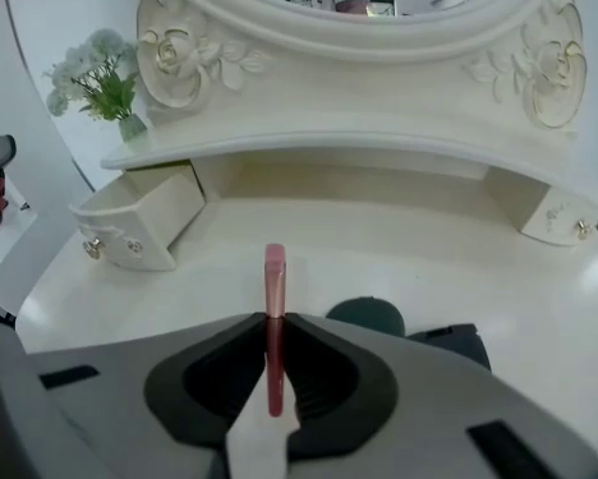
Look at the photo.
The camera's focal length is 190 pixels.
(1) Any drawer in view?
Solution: yes
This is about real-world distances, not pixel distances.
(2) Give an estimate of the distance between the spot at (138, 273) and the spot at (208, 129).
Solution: My estimate is 183 mm.
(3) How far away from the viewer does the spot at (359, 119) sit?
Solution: I'd estimate 153 mm.
